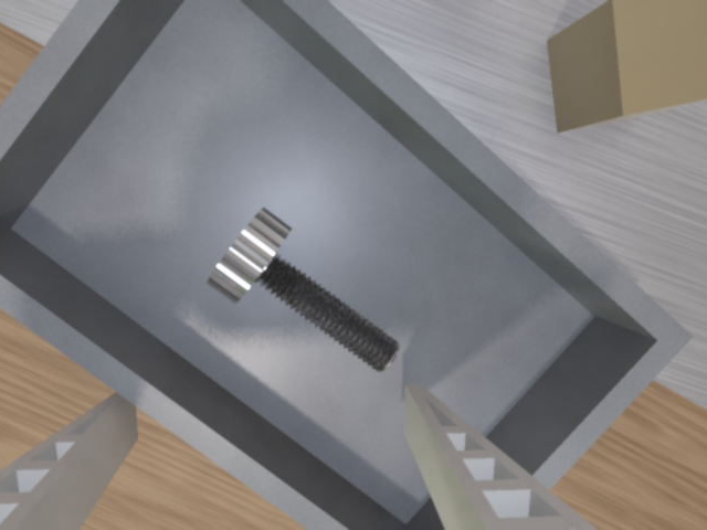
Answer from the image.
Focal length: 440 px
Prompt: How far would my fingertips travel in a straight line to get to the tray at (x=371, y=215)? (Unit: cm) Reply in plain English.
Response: The tray at (x=371, y=215) sits 7.2 cm from the gripper's fingertips.

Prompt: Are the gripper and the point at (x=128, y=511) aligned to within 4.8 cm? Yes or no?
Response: no

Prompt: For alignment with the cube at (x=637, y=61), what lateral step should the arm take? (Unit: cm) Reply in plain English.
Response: With respect to the gripper tips, the lateral displacement of the cube at (x=637, y=61) is 10.1 cm to the right.

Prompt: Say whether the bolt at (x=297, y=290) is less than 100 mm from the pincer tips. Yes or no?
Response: yes

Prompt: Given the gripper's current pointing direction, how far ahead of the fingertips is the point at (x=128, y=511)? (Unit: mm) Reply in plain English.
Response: Measured along the approach axis, the fingertips are short of the point at (x=128, y=511) by 14 mm.

